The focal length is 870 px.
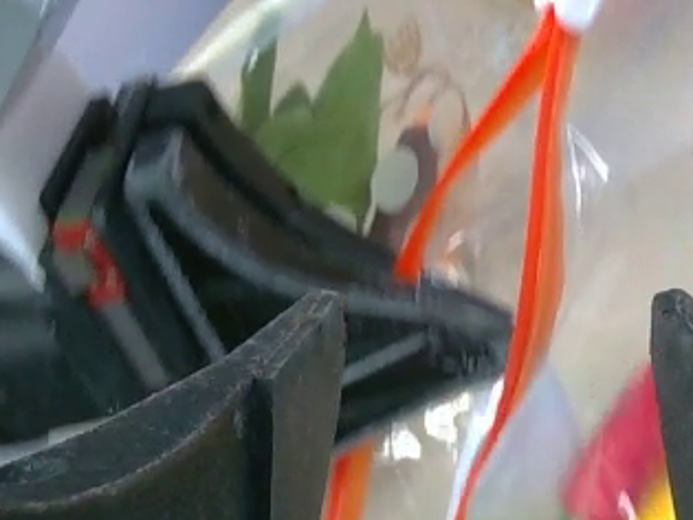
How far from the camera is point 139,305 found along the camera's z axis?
7.70 inches

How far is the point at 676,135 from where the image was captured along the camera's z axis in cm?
43.9

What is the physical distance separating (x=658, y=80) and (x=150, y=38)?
40.0 centimetres

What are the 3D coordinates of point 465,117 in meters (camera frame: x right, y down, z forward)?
(0.059, -0.070, 0.422)

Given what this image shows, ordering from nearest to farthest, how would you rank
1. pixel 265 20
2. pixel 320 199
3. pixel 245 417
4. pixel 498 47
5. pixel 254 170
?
1. pixel 245 417
2. pixel 254 170
3. pixel 265 20
4. pixel 320 199
5. pixel 498 47

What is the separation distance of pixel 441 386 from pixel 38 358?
102mm

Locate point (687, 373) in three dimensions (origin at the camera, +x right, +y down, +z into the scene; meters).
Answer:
(0.047, 0.016, 0.116)

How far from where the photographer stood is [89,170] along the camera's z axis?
0.197 metres

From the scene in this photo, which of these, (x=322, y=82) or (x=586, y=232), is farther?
(x=586, y=232)

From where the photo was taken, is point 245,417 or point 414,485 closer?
point 245,417

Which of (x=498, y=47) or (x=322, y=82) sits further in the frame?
(x=498, y=47)

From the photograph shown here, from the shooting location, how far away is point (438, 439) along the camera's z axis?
460mm

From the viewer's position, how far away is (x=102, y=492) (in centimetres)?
7.1

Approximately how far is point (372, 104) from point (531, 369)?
17.2cm

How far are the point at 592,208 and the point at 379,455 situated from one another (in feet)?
0.577

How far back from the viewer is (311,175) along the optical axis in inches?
14.67

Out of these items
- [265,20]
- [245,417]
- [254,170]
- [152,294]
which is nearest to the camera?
[245,417]

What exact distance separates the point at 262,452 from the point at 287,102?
271 millimetres

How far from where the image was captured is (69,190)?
19.7 centimetres

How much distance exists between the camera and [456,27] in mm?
538

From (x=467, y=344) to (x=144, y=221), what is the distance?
94 mm

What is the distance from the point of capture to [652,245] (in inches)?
16.86

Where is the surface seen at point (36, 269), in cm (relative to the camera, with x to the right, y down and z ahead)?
(-6.2, 0.2, 19.0)
